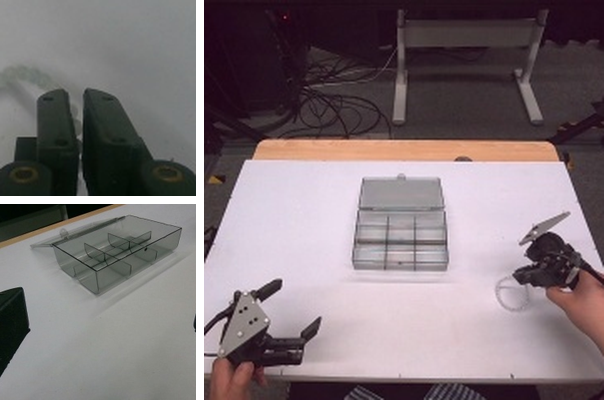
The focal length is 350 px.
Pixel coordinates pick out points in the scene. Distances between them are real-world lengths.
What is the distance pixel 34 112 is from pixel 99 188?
0.068 metres

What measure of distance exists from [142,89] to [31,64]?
46 mm

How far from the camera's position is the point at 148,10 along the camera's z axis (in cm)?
14.9

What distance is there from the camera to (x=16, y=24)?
0.463ft

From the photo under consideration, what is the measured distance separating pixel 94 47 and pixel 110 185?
80 millimetres

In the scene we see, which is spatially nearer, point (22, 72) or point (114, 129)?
point (114, 129)

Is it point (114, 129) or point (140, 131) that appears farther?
point (140, 131)

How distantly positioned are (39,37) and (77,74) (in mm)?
22

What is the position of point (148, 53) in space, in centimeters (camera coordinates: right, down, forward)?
(2.0, -1.8, 14.7)

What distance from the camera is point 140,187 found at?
0.070 metres

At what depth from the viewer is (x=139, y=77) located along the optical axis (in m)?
0.145

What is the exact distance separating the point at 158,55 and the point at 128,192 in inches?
3.25

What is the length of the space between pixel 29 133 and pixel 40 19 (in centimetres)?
4.7

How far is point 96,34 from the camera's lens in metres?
0.145

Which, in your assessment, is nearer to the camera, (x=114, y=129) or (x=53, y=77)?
(x=114, y=129)

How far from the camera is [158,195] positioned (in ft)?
0.214

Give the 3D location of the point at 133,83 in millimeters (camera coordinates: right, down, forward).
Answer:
(13, -6, 144)

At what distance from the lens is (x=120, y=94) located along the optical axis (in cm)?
14.3

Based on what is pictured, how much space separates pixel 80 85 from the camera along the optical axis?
14.1 cm

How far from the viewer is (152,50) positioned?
0.147 metres

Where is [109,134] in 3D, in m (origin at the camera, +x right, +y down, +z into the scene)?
(0.002, 0.008, 0.077)
